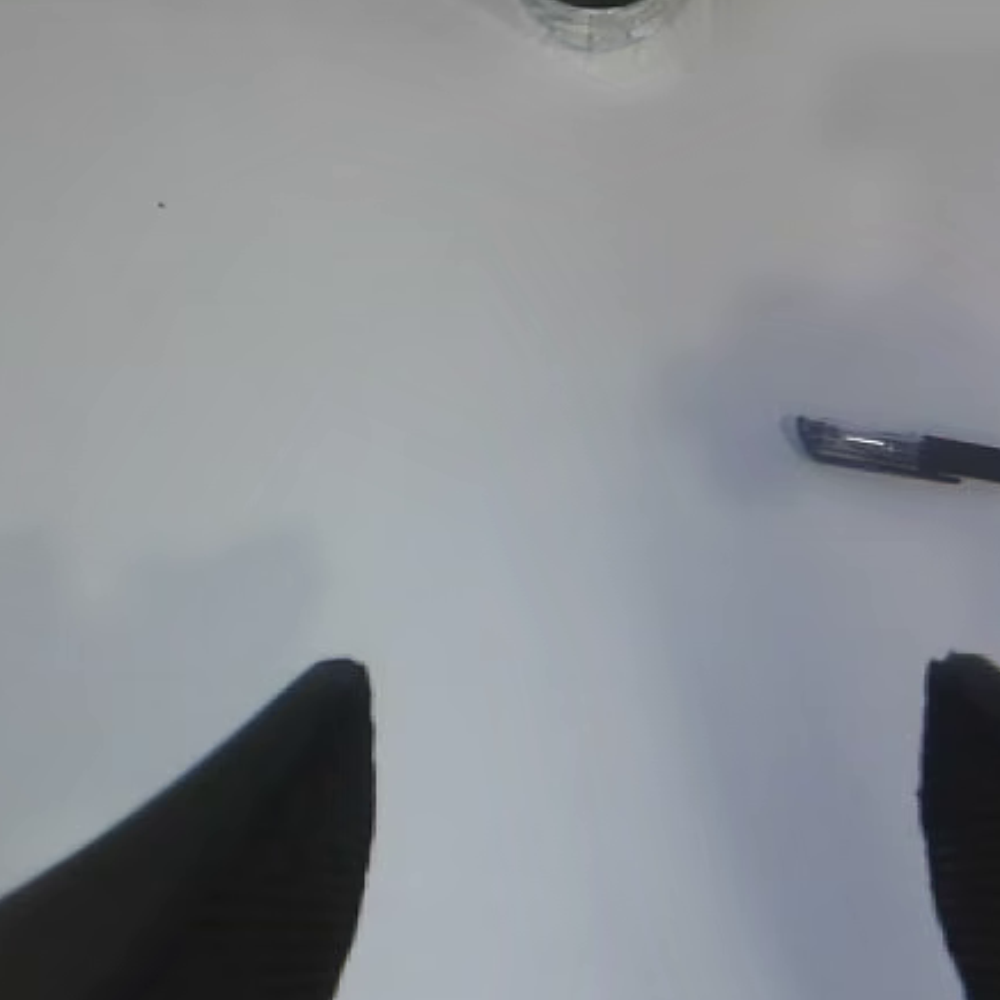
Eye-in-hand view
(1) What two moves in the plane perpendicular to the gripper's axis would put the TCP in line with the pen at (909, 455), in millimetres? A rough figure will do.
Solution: The gripper should go 81 mm to the right and 54 mm down.
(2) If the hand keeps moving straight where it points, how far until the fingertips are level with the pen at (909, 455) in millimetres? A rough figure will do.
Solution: About 215 mm.
